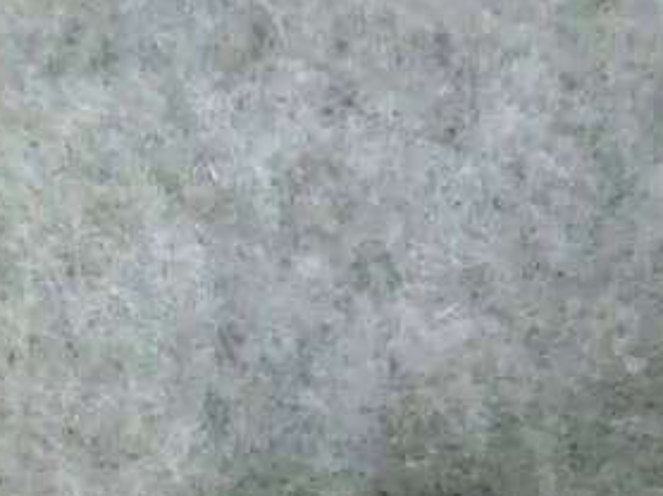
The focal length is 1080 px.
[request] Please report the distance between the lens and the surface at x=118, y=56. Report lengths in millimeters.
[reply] Approximately 146 millimeters.
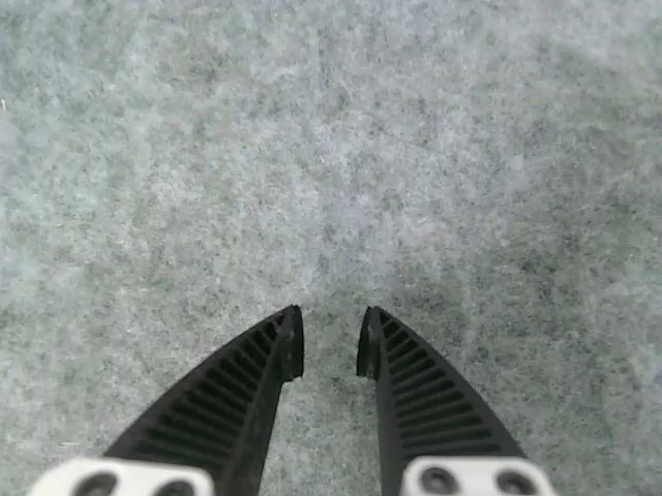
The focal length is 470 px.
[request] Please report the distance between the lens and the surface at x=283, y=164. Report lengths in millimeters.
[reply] Approximately 143 millimeters.
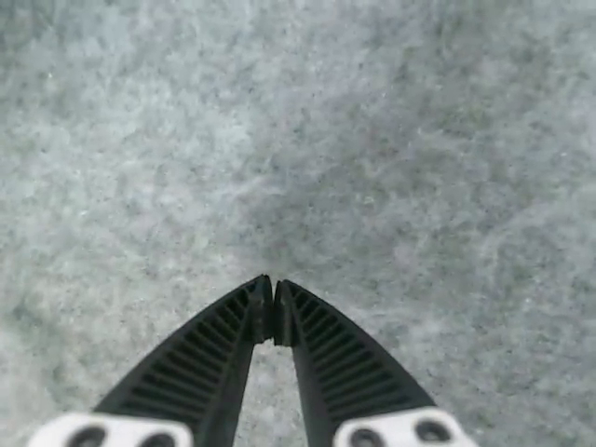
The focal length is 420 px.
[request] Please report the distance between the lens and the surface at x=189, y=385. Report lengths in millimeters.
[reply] Approximately 87 millimeters.
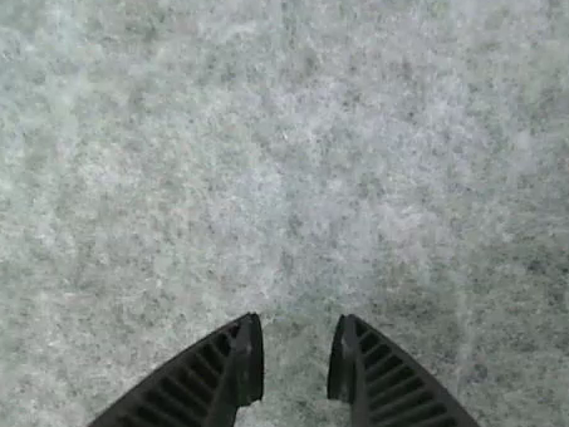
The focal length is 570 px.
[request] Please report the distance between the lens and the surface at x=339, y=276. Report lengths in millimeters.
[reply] Approximately 138 millimeters.
